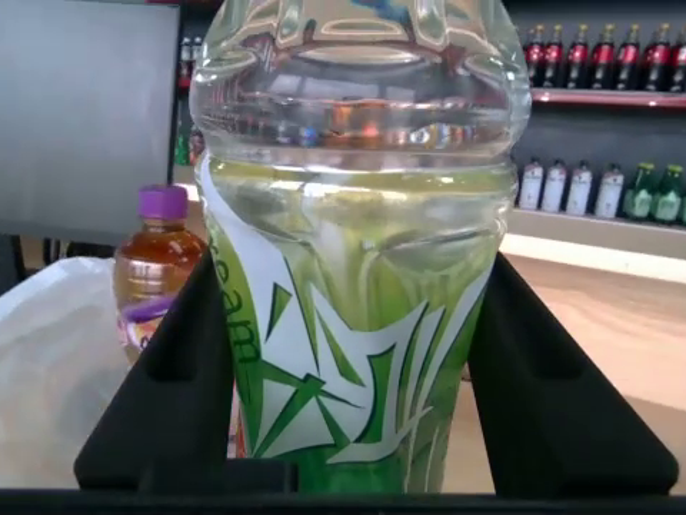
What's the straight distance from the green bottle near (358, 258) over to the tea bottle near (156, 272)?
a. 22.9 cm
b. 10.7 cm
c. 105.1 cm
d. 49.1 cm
a. 22.9 cm
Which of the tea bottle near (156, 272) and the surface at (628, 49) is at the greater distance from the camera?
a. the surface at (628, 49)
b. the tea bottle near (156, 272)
a. the surface at (628, 49)
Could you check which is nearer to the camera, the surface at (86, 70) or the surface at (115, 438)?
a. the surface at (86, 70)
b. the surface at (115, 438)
b. the surface at (115, 438)
